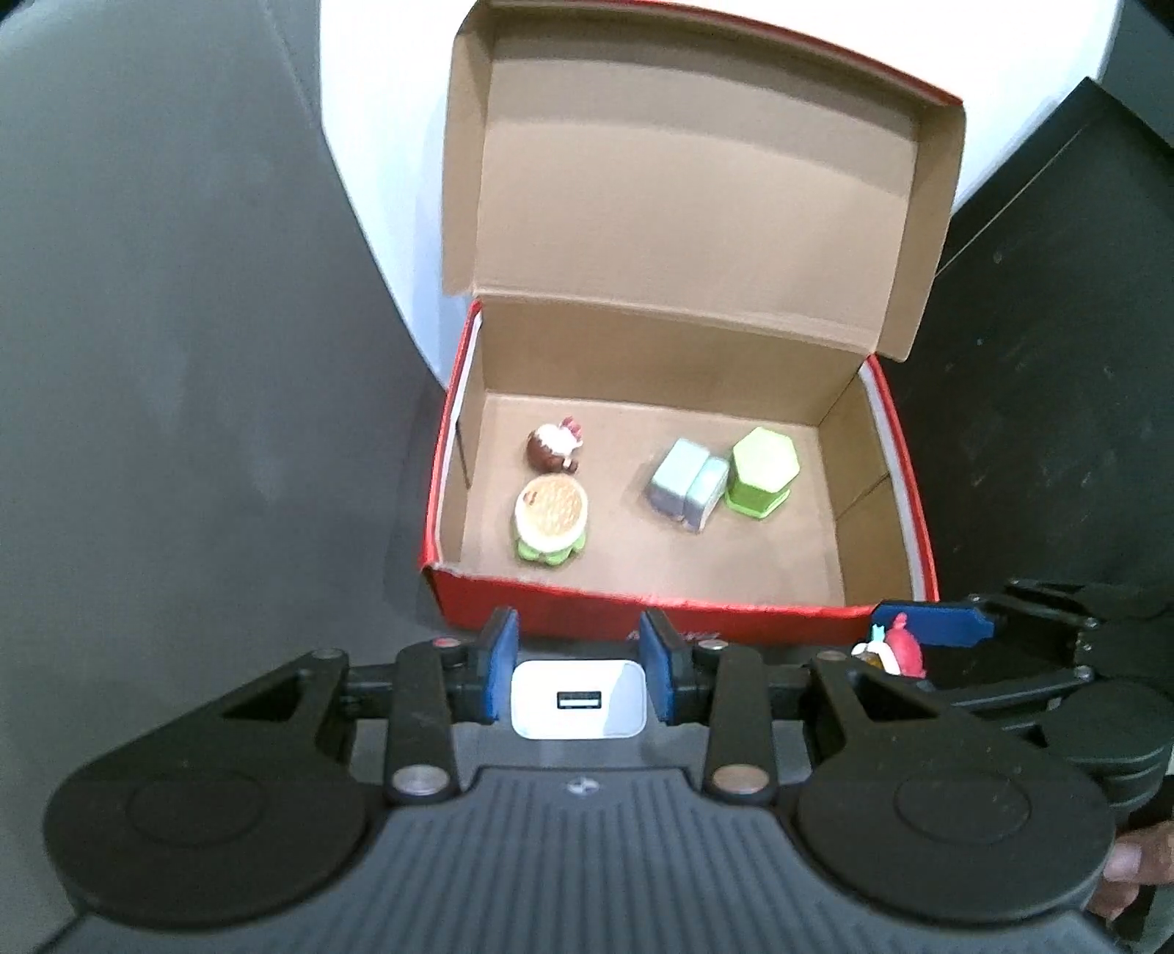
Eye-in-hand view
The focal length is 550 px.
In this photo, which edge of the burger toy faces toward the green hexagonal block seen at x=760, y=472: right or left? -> right
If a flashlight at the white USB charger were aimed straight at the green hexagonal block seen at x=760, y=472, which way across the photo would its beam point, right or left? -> right
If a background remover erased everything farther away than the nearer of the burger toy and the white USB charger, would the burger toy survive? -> no
